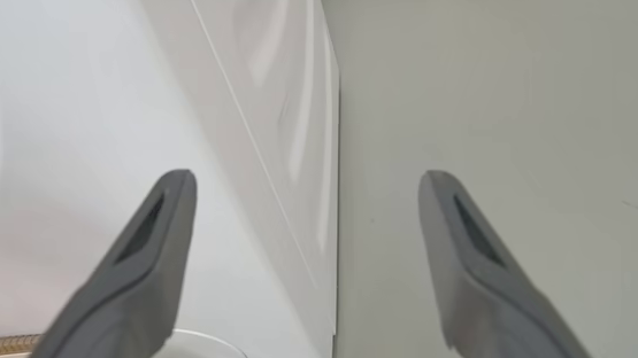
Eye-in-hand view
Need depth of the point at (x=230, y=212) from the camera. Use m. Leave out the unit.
0.312
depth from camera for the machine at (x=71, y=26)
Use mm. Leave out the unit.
222
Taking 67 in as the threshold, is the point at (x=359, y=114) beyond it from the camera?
No.
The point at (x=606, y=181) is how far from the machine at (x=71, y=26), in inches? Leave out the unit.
19.8
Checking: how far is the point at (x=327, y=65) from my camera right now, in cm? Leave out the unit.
63.8
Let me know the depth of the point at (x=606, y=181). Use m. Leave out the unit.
0.552
